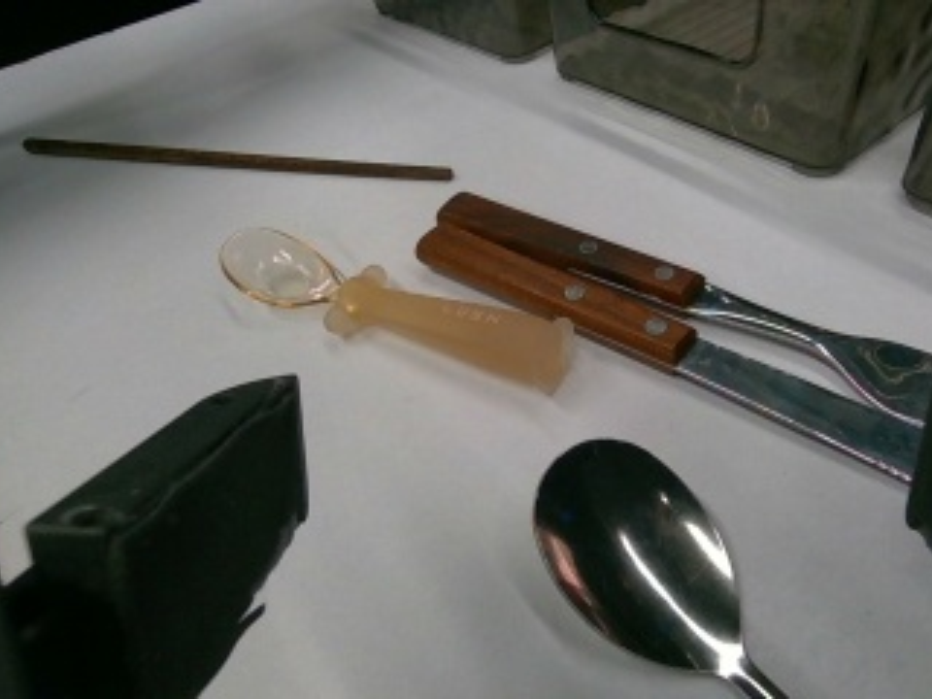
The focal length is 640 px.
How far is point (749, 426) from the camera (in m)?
0.157
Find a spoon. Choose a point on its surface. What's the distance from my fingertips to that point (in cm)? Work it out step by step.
Where the fingertips would meet: at (591, 386), depth ≈ 11.2 cm
Spoon: at (639, 560), depth ≈ 12.5 cm
Ahead = object depth - fingertip depth = 12.5 - 11.2 = 1.3 cm
Right of the fingertips ≈ 1.1 cm
Down from the fingertips ≈ 3.5 cm
Distance = √(ahead² + right² + down²) = √(1.3² + 1.1² + 3.5²) = 3.9 cm
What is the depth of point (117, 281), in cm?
24.3
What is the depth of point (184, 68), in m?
0.385
